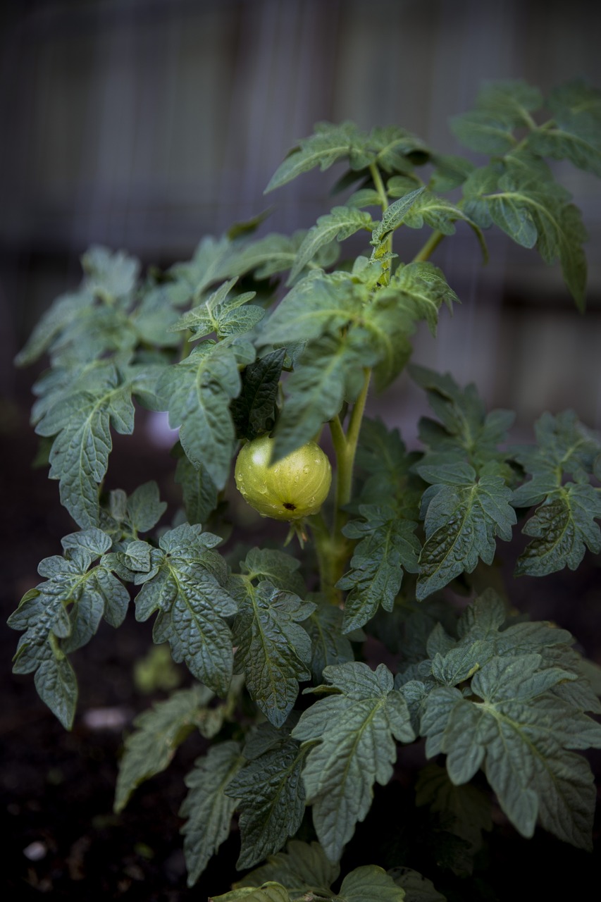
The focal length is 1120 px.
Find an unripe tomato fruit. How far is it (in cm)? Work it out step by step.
Position in the image: (282, 479)
Opposite edges: (234, 470), (328, 488)
Span in pixels = sqrt((328 - 234)**2 + (488 - 470)**2) = 96 px
Real span ~ 3.8 cm
Distance = focal length * real span / span in pixels = 1120 * 3.8 / 96 = 44.3 cm
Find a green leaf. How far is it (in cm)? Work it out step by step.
Position in the image: (67, 618)
Opposite edges: (41, 699), (94, 530)
Span in pixels = sqrt((94 - 41)**2 + (699 - 530)**2) = 177 px
Real span ~ 6.9 cm
Distance = focal length * real span / span in pixels = 1120 * 6.9 / 177 = 43.7 cm
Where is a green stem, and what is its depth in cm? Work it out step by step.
Position in the image: (343, 495)
Opposite edges: (330, 600), (365, 369)
Span in pixels = sqrt((365 - 330)**2 + (600 - 369)**2) = 234 px
Real span ~ 10.8 cm
Distance = focal length * real span / span in pixels = 1120 * 10.8 / 234 = 51.7 cm
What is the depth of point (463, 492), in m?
0.46
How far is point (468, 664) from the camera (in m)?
0.43
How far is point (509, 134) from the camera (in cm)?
55.6
